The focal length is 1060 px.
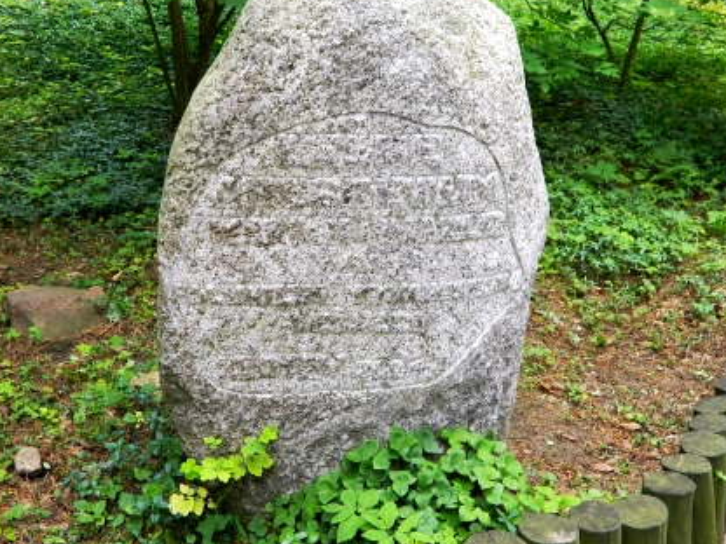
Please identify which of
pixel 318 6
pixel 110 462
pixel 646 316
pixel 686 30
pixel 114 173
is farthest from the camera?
pixel 686 30

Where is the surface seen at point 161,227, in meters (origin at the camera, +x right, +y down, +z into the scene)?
(-0.64, -0.14, 3.36)

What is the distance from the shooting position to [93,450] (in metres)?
3.99

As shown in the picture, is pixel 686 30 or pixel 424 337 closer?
pixel 424 337

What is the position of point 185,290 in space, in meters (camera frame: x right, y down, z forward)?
(-0.55, 0.06, 3.31)

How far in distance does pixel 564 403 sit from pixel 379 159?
1.76 meters

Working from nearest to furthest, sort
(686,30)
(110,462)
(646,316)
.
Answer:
(110,462)
(646,316)
(686,30)

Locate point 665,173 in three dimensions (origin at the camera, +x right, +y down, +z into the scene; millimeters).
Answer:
(1951, -635, 6805)

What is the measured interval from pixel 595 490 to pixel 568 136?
159 inches

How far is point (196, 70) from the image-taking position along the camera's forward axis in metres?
7.00

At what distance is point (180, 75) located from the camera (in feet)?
23.2

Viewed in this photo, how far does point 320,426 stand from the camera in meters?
3.43

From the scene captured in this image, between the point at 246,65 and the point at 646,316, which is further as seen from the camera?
the point at 646,316

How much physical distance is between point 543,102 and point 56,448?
203 inches

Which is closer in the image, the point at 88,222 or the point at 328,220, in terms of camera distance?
the point at 328,220

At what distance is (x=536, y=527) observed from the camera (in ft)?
10.8

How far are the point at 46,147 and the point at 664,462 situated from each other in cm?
483

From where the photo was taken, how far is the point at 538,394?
459 centimetres

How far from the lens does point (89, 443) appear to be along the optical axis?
13.2 feet

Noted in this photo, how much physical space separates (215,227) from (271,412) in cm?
62

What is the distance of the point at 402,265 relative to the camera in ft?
11.1

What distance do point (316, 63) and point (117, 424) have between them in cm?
172

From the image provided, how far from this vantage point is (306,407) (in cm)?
341
